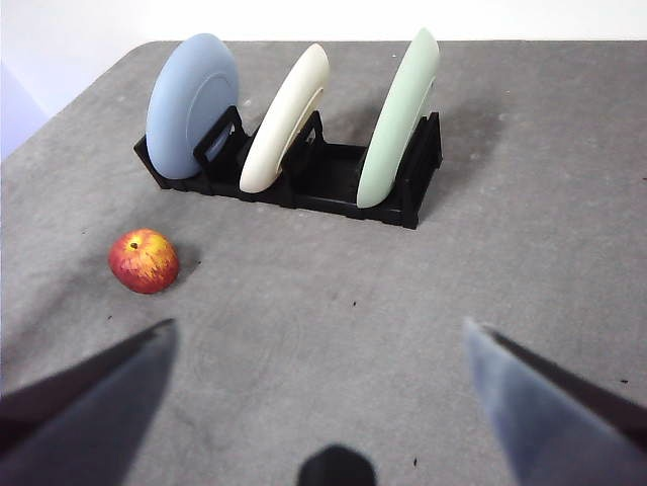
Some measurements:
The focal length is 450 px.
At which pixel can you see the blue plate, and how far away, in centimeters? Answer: column 193, row 101, 54.5 cm
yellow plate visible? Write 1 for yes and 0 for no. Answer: 1
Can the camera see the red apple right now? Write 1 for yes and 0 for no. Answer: 1
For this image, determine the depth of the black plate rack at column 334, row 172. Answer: The black plate rack at column 334, row 172 sits about 61.2 cm away.
